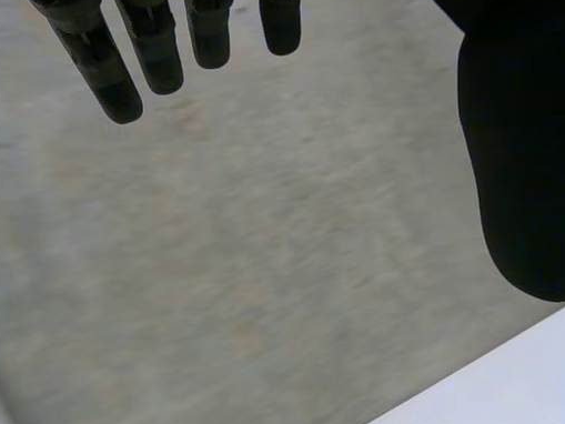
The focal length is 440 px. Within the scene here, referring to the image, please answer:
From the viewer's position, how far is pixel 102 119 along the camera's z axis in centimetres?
49.7

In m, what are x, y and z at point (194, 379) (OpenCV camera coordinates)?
(-0.098, 0.187, 0.484)

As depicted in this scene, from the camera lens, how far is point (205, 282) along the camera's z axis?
491mm

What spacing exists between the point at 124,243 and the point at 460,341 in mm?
401

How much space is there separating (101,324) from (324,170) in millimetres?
304

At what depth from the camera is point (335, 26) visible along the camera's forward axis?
0.514m

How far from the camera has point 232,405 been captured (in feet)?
1.590

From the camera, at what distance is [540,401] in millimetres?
389

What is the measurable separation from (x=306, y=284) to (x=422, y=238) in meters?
0.146

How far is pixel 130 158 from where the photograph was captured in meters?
0.495

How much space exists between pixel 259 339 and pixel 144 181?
219 millimetres

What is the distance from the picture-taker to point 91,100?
1.630ft

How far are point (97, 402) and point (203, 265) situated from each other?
7.43 inches

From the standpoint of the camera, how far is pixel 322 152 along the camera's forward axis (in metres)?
0.506

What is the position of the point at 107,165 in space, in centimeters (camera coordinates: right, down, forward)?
(-19.6, -5.2, 49.3)

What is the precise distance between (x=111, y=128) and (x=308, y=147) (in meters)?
0.223

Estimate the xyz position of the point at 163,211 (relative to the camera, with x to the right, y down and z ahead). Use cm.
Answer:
(-13.3, -0.1, 49.3)

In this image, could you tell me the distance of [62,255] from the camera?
0.486m
